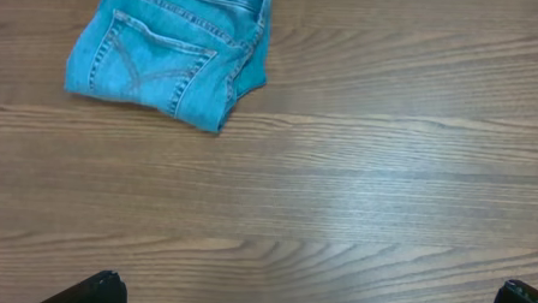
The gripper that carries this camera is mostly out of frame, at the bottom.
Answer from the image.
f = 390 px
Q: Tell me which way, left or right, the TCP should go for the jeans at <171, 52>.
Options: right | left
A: left
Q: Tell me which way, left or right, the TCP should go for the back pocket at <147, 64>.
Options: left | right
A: left
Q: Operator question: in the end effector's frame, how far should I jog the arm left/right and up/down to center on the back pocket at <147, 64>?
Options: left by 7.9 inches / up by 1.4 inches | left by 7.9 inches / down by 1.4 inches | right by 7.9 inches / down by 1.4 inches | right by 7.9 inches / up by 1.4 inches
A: left by 7.9 inches / down by 1.4 inches
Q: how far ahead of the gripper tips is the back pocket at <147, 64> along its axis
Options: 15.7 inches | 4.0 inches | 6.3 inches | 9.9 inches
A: 15.7 inches
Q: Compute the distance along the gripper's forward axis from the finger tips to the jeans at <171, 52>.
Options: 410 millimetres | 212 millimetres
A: 410 millimetres
